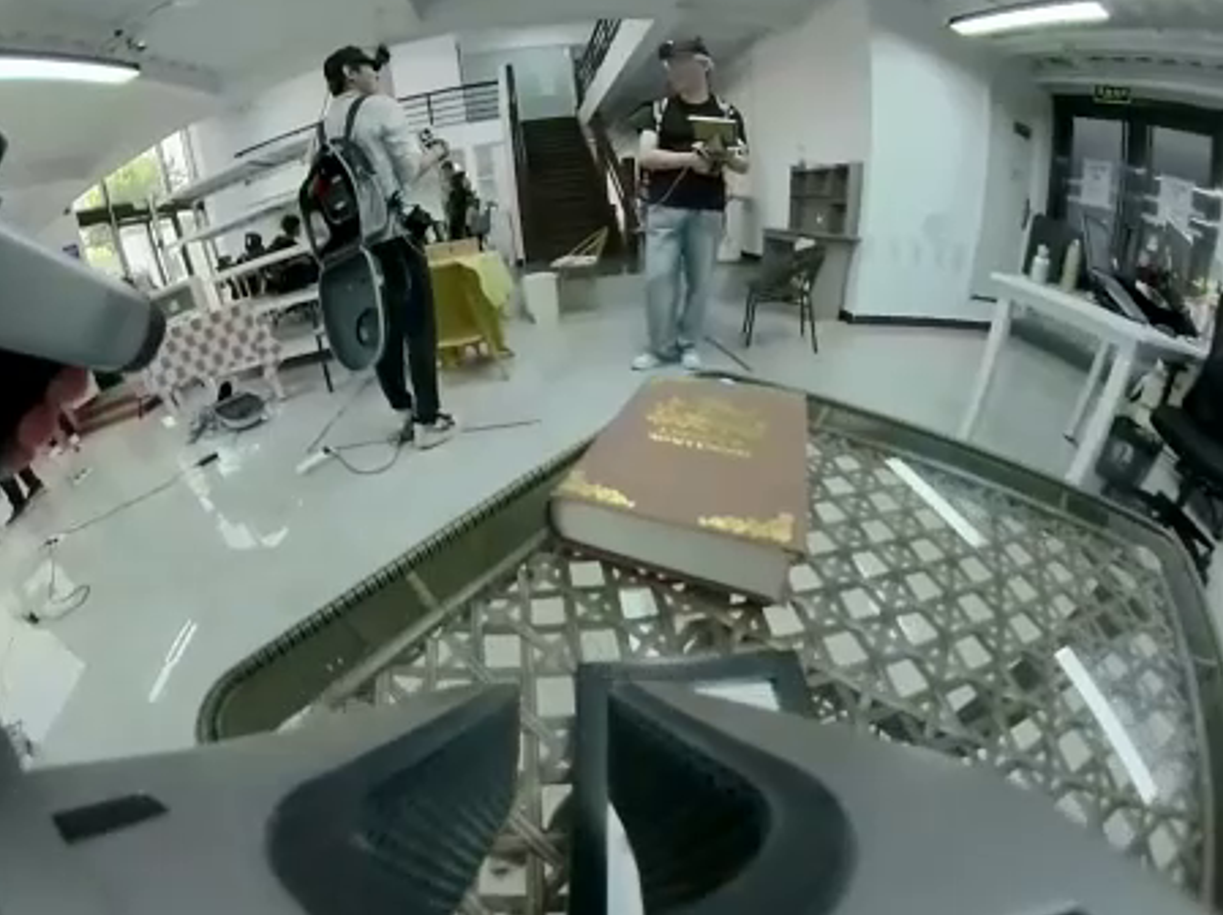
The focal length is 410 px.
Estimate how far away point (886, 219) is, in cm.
239.3
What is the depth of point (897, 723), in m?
0.16
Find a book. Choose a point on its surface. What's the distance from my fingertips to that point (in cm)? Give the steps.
Where the fingertips would meet: at (530, 677), depth ~ 10.7 cm
Book: at (693, 483), depth ~ 25.1 cm
Ahead = object depth - fingertip depth = 25.1 - 10.7 = 14.4 cm
Right of the fingertips ~ 9.3 cm
Down from the fingertips ~ -5.4 cm
Straight-line distance = sqrt(ahead**2 + right**2 + down**2) = sqrt(14.4**2 + 9.3**2 + (-5.4)**2) = 18.0 cm
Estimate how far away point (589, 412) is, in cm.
191.6
